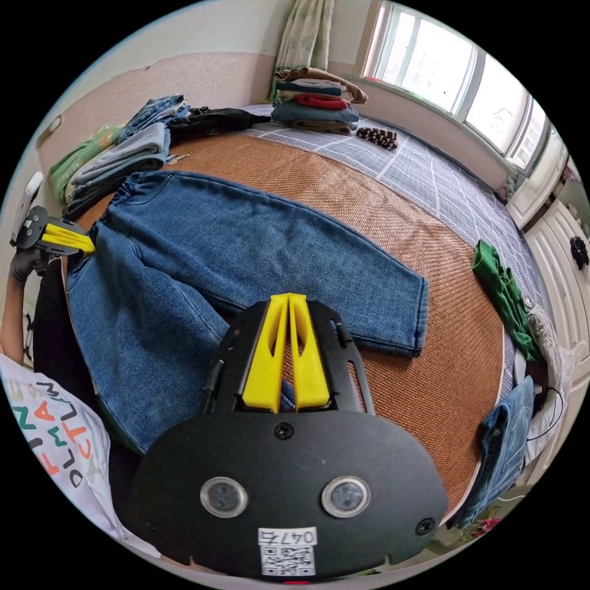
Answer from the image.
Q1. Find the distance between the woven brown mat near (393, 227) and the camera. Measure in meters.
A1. 0.419

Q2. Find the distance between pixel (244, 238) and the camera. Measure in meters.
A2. 0.316

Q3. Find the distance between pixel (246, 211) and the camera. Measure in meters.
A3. 0.353

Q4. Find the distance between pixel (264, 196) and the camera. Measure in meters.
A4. 0.367

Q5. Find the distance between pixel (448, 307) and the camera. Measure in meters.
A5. 0.329

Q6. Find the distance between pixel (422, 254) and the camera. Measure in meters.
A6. 0.394

